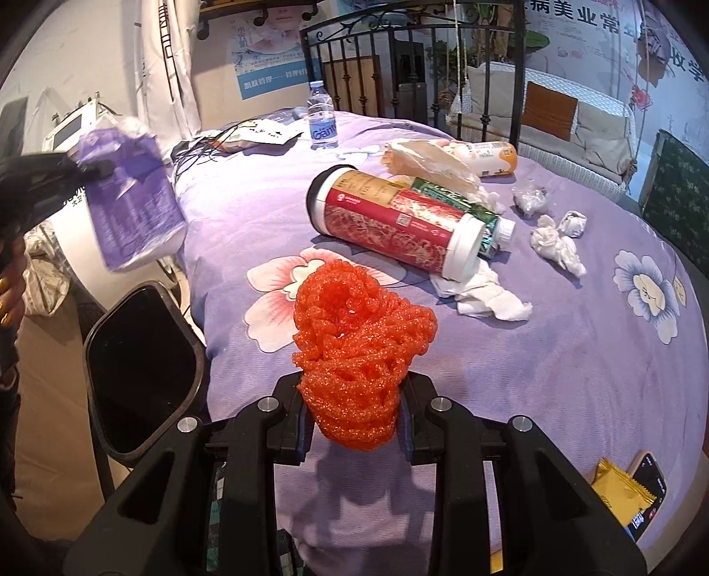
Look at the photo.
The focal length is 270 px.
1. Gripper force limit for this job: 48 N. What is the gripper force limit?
48 N
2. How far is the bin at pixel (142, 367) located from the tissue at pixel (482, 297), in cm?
59.3
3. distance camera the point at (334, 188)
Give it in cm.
25.9
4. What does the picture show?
A black gripper holds a red mesh item over a purple floral cloth scattered with containers, crumpled tissues and wrappers, while another gripper at the left holds a purple packet near a black bin.
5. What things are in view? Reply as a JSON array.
["red mesh item", "black gripper", "purple packet", "black bin", "water bottle", "red and white canister", "green container", "crumpled tissues", "yellow wrapper", "phone", "purple floral cloth", "white wicker sofa", "cushions", "black metal railing"]
